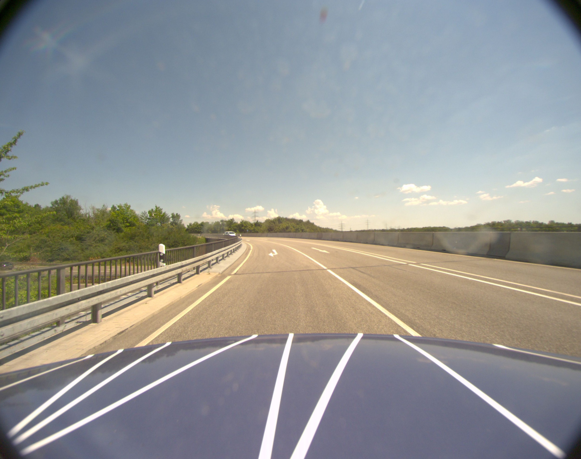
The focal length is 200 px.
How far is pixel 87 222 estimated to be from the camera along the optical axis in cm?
7163

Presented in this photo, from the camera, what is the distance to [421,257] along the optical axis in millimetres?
11142

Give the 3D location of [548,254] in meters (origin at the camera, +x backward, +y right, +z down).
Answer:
(-7.64, 9.61, 0.83)

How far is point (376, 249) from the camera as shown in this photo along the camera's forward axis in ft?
51.9

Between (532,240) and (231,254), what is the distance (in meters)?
15.0

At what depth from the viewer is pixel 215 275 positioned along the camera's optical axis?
312 inches

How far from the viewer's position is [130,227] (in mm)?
63091

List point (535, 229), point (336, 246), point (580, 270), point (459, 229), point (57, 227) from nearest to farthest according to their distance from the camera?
point (580, 270), point (535, 229), point (459, 229), point (336, 246), point (57, 227)

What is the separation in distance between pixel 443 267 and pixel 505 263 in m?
2.89

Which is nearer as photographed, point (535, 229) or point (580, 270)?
point (580, 270)

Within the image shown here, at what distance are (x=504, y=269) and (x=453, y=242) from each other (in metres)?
4.85

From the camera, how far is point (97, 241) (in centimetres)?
5523

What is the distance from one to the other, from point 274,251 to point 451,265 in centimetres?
1226

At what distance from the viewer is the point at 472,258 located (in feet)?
33.4

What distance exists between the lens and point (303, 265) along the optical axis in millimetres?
10040

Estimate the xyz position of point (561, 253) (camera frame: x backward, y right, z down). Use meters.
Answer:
(-7.28, 9.62, 0.78)

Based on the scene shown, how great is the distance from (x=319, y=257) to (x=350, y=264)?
2.89 metres

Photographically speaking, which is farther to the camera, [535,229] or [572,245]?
[535,229]

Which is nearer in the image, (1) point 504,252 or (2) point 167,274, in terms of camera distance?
(2) point 167,274

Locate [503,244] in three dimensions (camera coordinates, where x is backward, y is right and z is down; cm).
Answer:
(-921, 958, 56)

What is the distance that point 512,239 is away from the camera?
29.1 feet

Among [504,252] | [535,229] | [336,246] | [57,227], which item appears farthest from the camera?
[57,227]

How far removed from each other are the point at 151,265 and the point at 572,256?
44.1 feet
